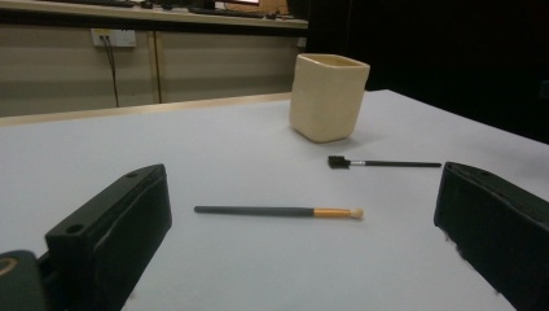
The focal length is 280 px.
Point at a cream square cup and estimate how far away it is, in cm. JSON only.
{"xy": [330, 78], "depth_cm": 35.6}
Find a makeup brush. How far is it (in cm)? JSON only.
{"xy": [338, 162], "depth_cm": 35.7}
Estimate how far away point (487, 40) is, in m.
0.876
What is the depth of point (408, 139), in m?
0.455
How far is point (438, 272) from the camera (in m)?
0.224
